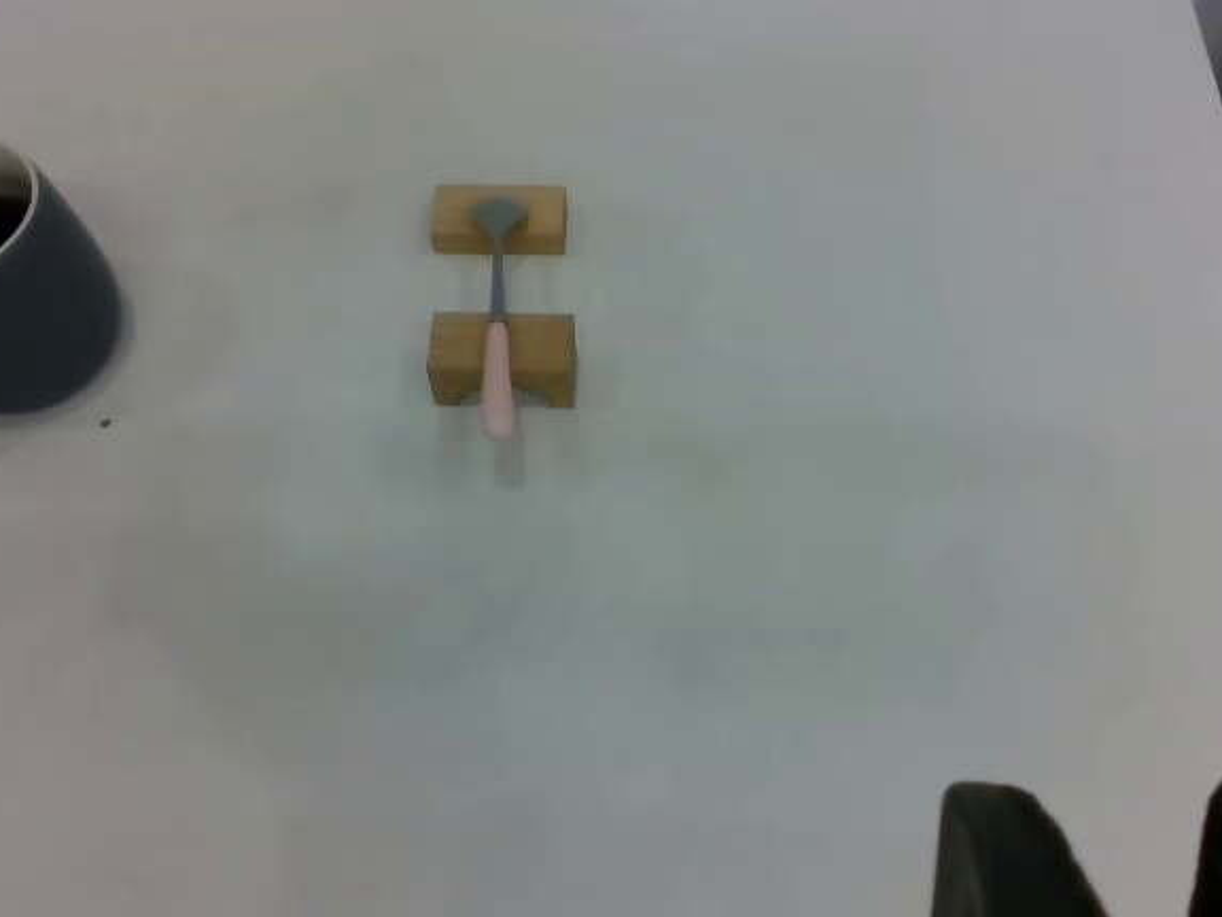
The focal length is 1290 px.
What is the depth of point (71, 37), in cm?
64.6
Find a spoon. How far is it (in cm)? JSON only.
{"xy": [499, 340], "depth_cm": 53.4}
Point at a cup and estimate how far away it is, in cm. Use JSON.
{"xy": [9, 296], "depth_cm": 49.9}
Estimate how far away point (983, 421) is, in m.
0.548
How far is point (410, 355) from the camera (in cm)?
56.2
